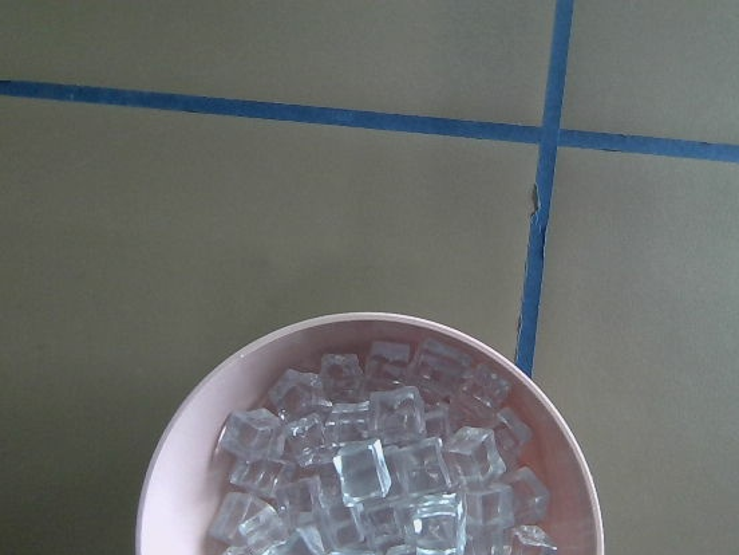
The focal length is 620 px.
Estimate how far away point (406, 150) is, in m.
0.37
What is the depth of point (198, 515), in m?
0.31
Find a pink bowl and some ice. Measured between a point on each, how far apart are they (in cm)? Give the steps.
Pink bowl: pixel (185, 479), depth ≈ 29.8 cm
Ice: pixel (364, 476), depth ≈ 29.0 cm
Difference in the image plane ≈ 8.7 cm
Depth difference = 29.8 − 29.0 = 0.8 cm
Total distance = √(difference in the image plane² + depth difference²) = √(8.7² + 0.8²) = 8.7 cm
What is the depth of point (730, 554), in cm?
35.3
